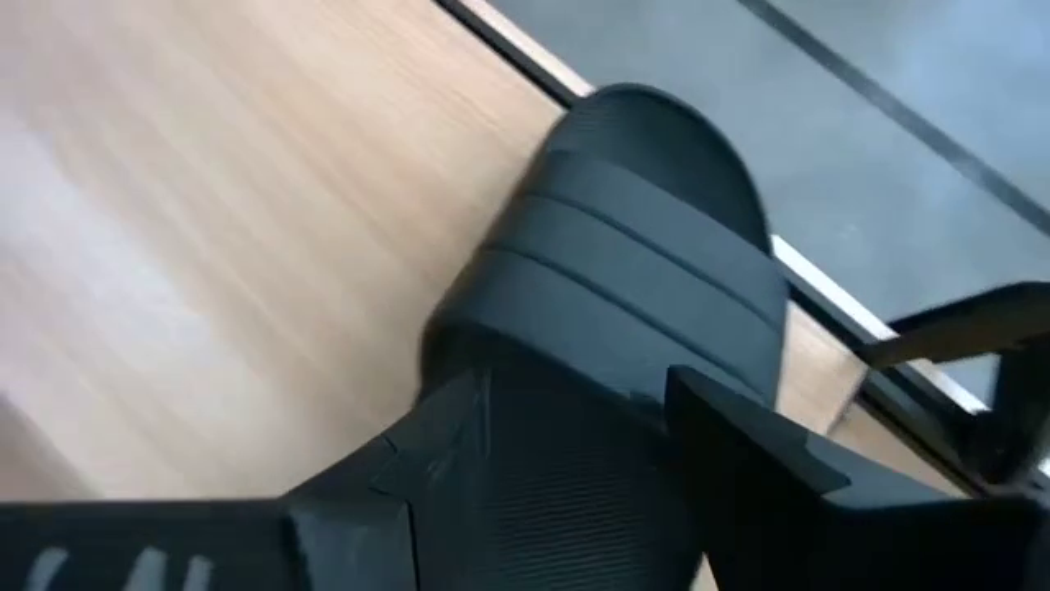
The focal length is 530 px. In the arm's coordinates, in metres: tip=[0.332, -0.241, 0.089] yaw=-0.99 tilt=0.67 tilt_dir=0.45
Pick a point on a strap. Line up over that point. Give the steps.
Strap: at (611, 304)
Where the gripper would land: (565, 402)
Offset right in the image ≈ 0.012 m
Offset up in the image ≈ 0.026 m
Image right, in the arm's axes = (cos(yaw), sin(yaw)) = (cos(-0.99), sin(-0.99)) = (0.549, -0.836)
Image up, in the arm's axes = (-sin(yaw), cos(yaw)) = (0.836, 0.549)
Move = offset right × image right + offset up × image up = 0.012 × (0.549, -0.836) + 0.026 × (0.836, 0.549) = (0.028, 0.004) m
New position = tip + move = (0.332, -0.241) + (0.028, 0.004) = (0.360, -0.237) m
Length of the move = √(0.028² + 0.004²) = 0.028 m
Lined up before the move (within 0.02 m)? 0.028 ≥ 0.02, so no
